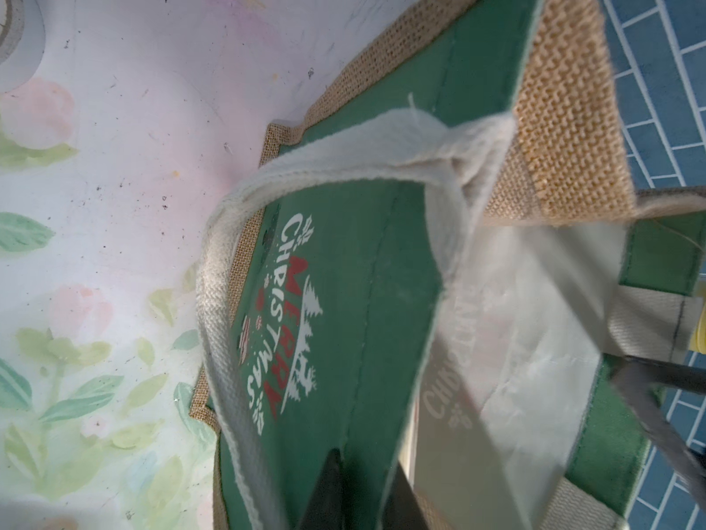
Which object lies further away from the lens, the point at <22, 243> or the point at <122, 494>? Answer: the point at <122, 494>
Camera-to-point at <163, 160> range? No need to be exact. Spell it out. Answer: twenty-four centimetres
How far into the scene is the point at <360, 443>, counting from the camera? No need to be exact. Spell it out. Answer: seven centimetres
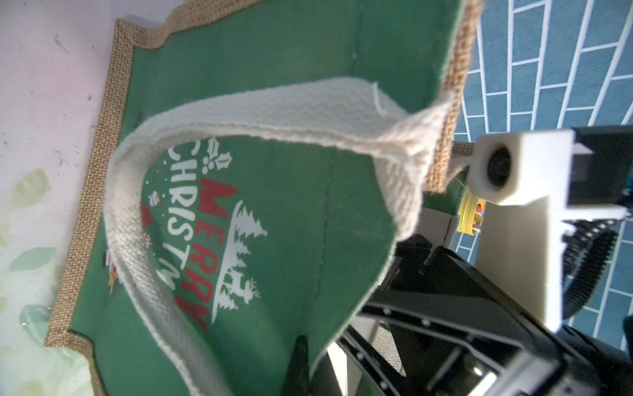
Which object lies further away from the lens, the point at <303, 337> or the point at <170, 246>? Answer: the point at <170, 246>
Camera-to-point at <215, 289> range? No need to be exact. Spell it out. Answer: twelve centimetres
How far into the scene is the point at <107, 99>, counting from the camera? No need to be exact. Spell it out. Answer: nineteen centimetres
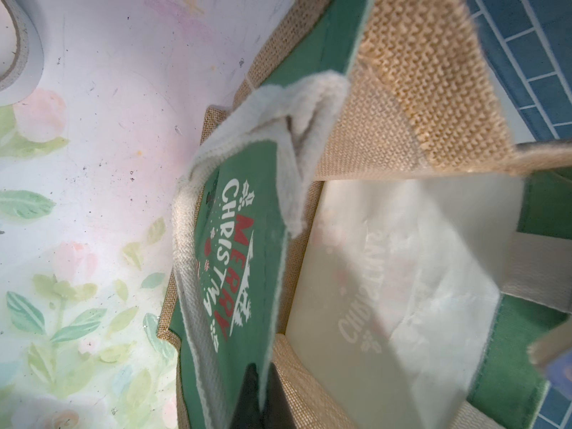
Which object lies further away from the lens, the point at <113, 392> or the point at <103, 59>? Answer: the point at <113, 392>
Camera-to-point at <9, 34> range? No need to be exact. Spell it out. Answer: eighteen centimetres
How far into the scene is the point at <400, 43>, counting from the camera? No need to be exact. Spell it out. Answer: eight centimetres
